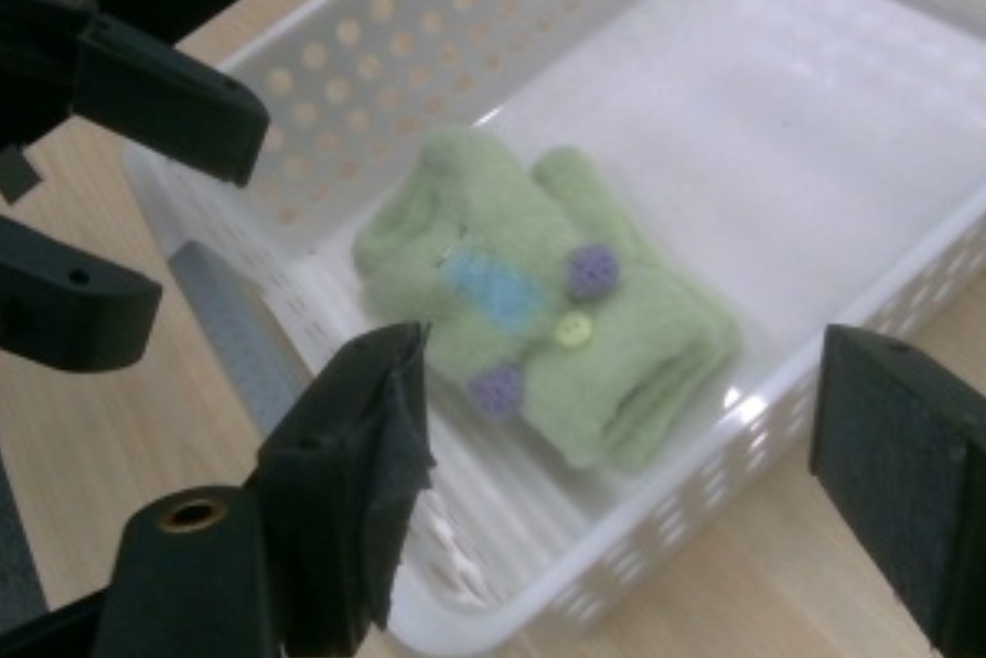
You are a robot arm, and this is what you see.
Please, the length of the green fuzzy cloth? ~4.6 inches
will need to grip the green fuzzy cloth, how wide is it ~3.0 inches
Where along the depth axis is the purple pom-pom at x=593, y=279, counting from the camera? ~8.2 inches
